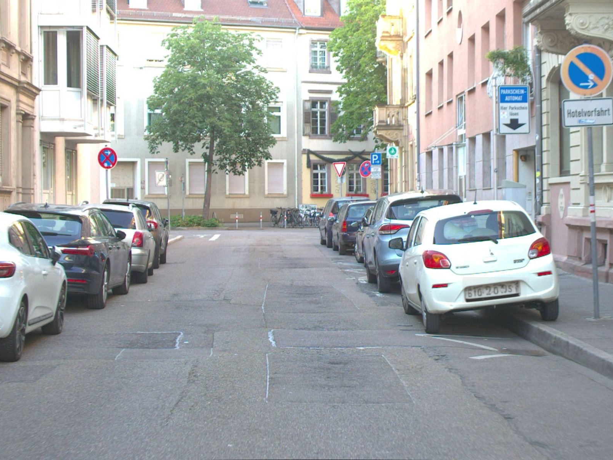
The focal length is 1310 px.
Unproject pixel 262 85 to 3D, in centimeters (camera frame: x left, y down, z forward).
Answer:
(237, -774, 7082)

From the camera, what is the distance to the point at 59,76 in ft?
127

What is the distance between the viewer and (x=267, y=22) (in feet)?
261

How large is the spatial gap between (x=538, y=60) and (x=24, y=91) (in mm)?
12628

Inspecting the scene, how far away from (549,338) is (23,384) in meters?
6.21

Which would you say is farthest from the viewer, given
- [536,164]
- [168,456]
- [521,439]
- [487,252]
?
[536,164]

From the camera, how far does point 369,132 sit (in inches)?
3047

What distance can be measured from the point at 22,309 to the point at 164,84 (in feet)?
214

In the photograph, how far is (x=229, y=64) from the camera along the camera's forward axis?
70.4m

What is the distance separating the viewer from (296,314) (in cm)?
1824

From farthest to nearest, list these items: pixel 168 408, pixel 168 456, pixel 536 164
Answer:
1. pixel 536 164
2. pixel 168 408
3. pixel 168 456

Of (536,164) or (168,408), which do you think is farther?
(536,164)

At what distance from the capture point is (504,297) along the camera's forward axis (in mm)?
15087

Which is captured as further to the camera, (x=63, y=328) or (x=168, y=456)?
(x=63, y=328)

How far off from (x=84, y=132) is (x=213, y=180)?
138ft

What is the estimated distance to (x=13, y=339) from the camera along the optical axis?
1258 cm

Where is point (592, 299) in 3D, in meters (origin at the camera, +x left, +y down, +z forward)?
(-4.06, 0.98, 18.58)

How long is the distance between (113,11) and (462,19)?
10880mm

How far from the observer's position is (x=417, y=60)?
5278 cm

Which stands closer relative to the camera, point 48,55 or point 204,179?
point 48,55

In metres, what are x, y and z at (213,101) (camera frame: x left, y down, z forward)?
(5.05, -6.92, 71.05)

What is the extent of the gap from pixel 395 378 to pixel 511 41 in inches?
839

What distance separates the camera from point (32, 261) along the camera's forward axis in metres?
13.1
